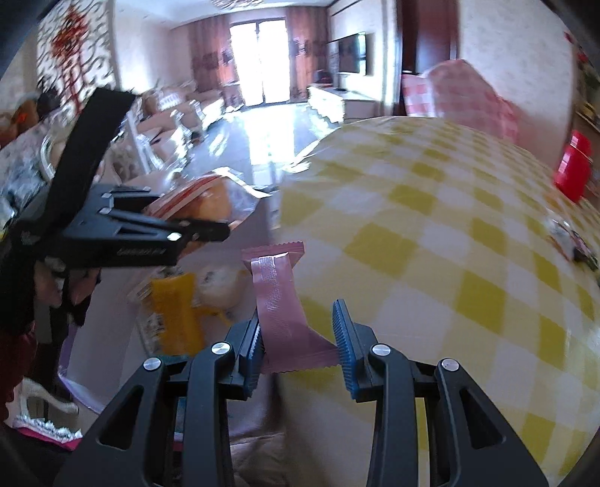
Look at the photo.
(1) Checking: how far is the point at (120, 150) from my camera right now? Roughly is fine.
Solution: 121 centimeters
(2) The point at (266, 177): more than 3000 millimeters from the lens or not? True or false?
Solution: false
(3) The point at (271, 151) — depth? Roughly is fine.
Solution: 245 centimeters
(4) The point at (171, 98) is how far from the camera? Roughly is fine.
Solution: 285 centimeters
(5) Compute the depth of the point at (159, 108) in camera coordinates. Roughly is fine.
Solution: 248 centimeters
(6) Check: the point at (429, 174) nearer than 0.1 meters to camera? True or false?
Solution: false
